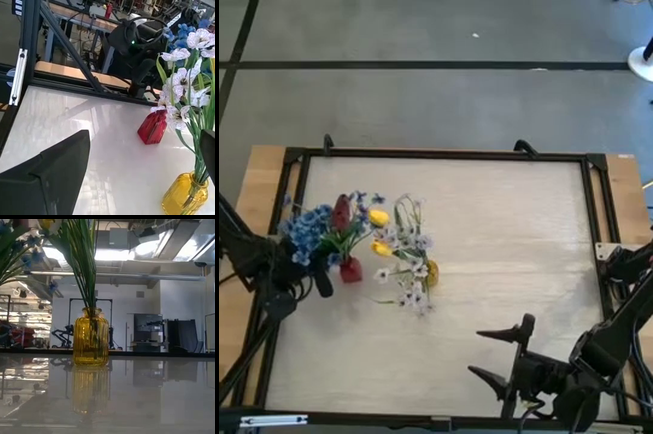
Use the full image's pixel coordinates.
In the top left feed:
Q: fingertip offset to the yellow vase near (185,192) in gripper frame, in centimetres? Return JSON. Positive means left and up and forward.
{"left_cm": -9.4, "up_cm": -20.8, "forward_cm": 17.2}
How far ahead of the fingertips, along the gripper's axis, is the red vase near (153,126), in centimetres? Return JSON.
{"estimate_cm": 36.7}
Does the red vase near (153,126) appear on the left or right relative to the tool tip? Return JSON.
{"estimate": "right"}
